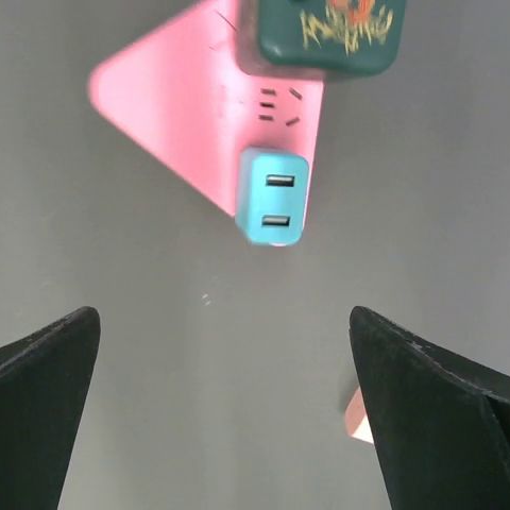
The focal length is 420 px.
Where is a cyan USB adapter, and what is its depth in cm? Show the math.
Pixel: (272, 197)
Edge pixels: (268, 244), (276, 153)
Size in the image = √((276 − 268)² + (244 − 153)²) = 91 px
Physical size ≈ 4.0 cm
Depth = focal length × physical size ÷ size in the image = 420 × 4.0 ÷ 91 = 18.5 cm
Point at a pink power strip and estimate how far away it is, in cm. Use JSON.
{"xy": [193, 101], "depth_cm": 21.5}
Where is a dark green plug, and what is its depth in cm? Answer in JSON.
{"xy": [325, 37], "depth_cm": 15.5}
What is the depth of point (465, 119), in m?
0.245
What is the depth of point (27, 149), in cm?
26.2
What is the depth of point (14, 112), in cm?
25.5
